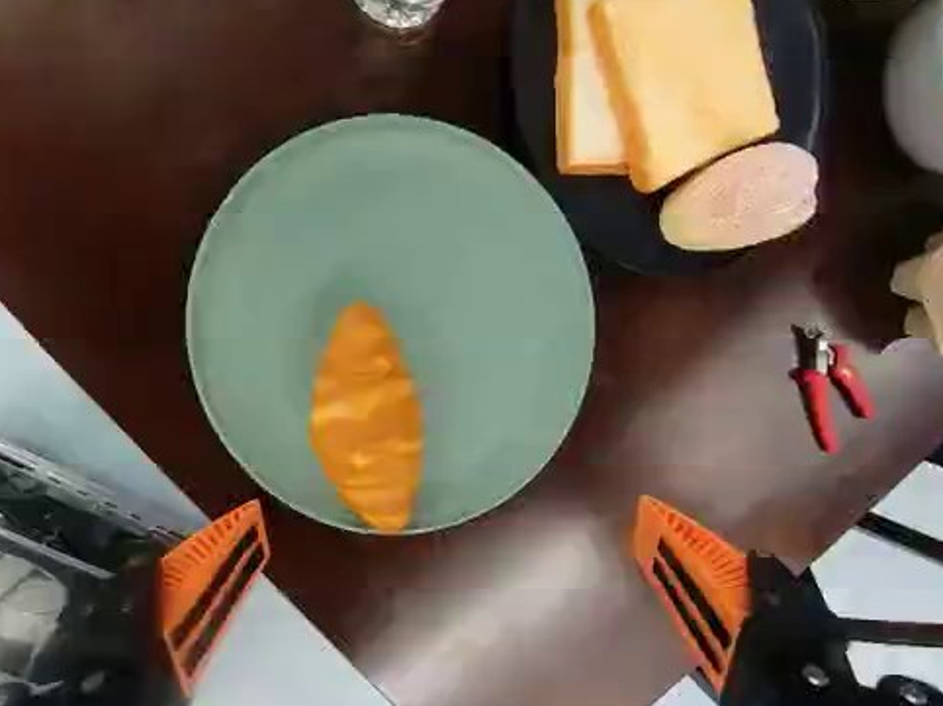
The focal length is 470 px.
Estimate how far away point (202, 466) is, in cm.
29.6
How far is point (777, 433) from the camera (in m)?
0.422
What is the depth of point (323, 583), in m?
0.332
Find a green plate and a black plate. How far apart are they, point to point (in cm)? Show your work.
Green plate: pixel (398, 214), depth ≈ 29.4 cm
Black plate: pixel (611, 216), depth ≈ 33.3 cm
Gap in the image plane ≈ 14.8 cm
Depth gap = 33.3 − 29.4 = 3.9 cm
Straight-line distance = √(gap in the image plane² + depth gap²) = √(14.8² + 3.9²) = 15.3 cm
